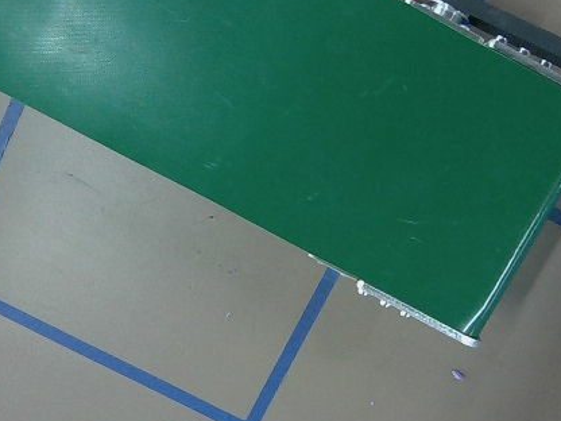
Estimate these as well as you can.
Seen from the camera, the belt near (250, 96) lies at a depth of 351 mm.
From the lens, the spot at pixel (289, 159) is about 353 mm away.
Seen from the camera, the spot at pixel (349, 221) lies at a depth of 353 mm.
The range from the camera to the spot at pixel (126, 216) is 442 mm.
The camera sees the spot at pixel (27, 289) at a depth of 458 mm.
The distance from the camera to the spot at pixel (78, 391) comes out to 466 mm.
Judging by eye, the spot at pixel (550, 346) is 421 mm from the camera.
